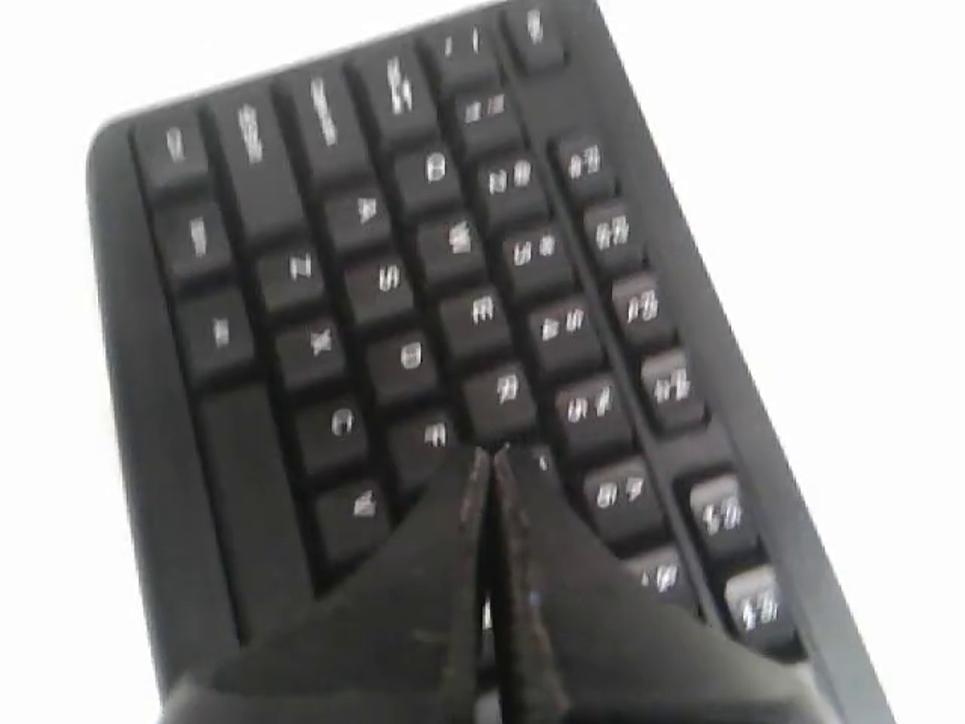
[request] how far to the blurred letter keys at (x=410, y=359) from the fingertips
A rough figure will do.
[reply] 6 cm
